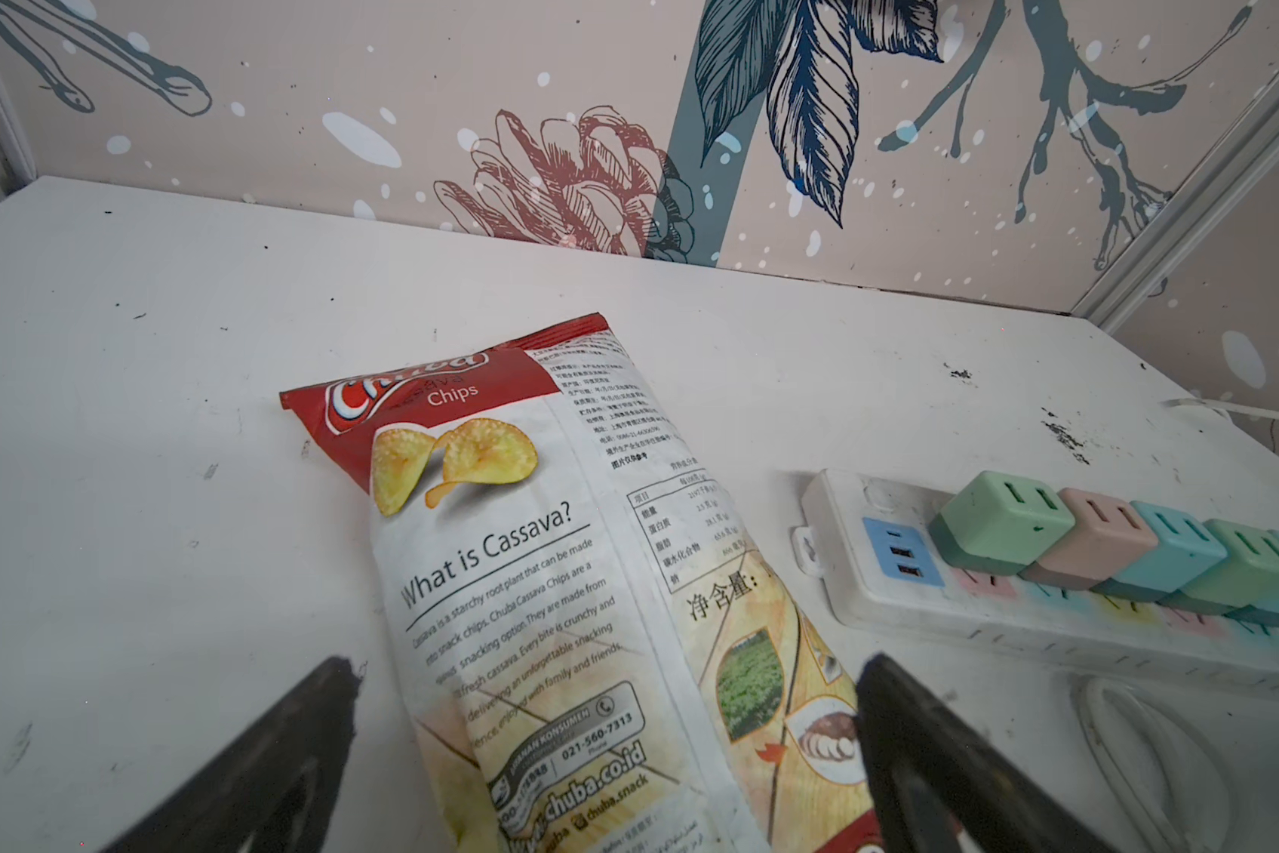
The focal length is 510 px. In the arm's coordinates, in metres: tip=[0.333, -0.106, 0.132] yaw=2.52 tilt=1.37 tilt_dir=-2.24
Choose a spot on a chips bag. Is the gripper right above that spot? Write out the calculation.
Chips bag: pixel (628, 691)
Where the gripper would land: (527, 835)
Error right in the picture ~ 0.031 m
Error up in the picture ~ 0.037 m
Picture right, in the arm's axes = (cos(yaw), sin(yaw)) = (cos(2.52), sin(2.52)) = (-0.813, 0.582)
Picture up, in the arm's axes = (-sin(yaw), cos(yaw)) = (-0.582, -0.813)
Move = error right * picture right + error up * picture up = 0.031 * (-0.813, 0.582) + 0.037 * (-0.582, -0.813) = (-0.047, -0.012) m
Target = tip + move = (0.333, -0.106) + (-0.047, -0.012) = (0.286, -0.118) m
Length of the move = sqrt((-0.047)**2 + (-0.012)**2) = 0.049 m
Lined up (within 0.02 m)? 0.049 >= 0.02, so no
